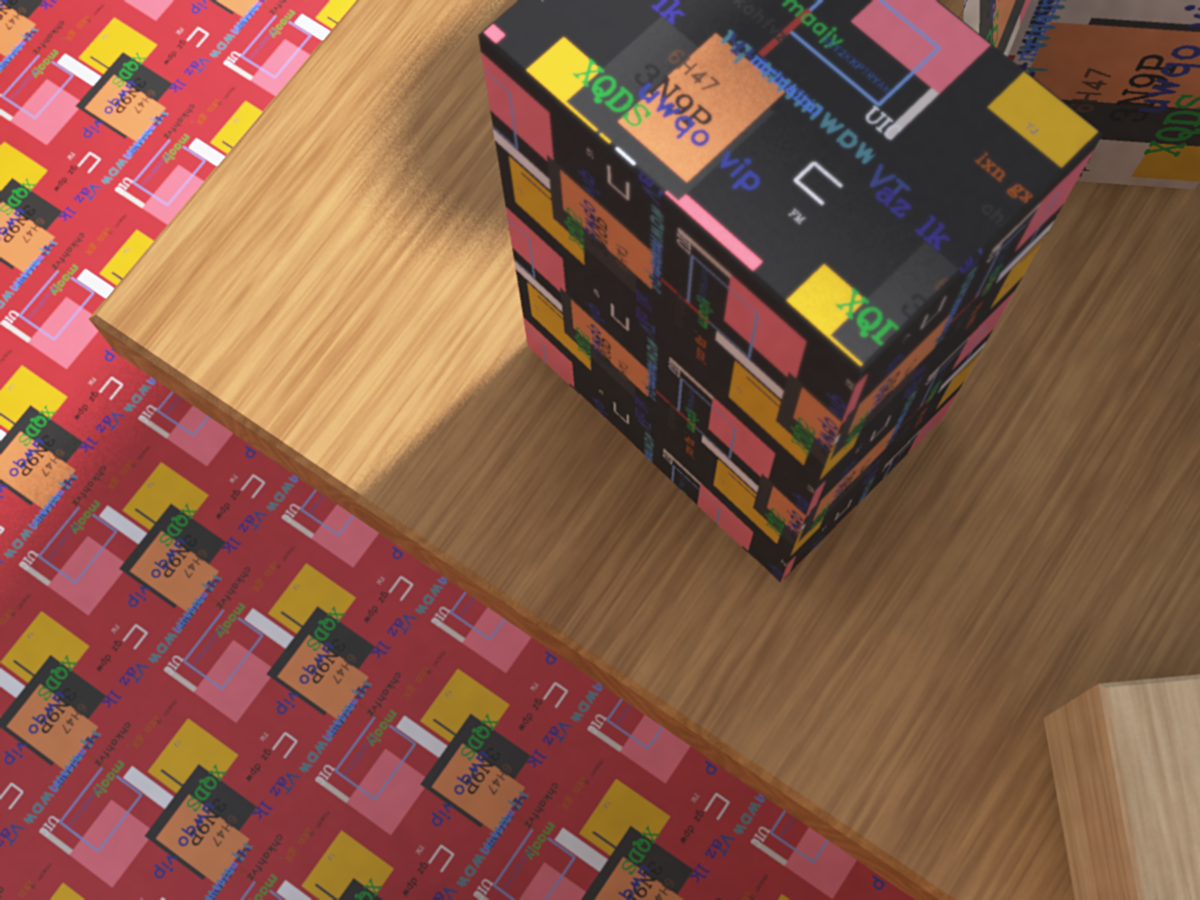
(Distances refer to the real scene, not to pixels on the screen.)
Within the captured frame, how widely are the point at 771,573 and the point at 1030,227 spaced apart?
0.14m

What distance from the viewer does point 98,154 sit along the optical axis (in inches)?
57.06

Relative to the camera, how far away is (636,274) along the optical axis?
33.3 centimetres

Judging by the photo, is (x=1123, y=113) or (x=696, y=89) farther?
(x=1123, y=113)

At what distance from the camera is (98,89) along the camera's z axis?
1.47m

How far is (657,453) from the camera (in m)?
0.43

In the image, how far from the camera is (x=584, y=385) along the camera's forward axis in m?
0.43

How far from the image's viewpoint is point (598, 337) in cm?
38.8

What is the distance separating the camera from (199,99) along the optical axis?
1.47 meters

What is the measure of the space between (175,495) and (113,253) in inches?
9.04

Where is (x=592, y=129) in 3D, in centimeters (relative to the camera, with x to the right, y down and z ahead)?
(-0.1, -5.7, 29.4)

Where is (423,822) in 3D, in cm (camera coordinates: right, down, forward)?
(-13.6, 28.7, 126.7)

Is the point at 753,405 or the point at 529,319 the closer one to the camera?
the point at 753,405

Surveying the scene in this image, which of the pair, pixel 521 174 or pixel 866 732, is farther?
pixel 866 732

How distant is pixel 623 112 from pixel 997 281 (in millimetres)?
86

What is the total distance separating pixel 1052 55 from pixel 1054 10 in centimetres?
2.0

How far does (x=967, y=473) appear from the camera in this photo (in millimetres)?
437

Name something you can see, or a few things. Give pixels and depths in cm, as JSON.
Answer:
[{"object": "box", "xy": [769, 231], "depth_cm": 28.7}]
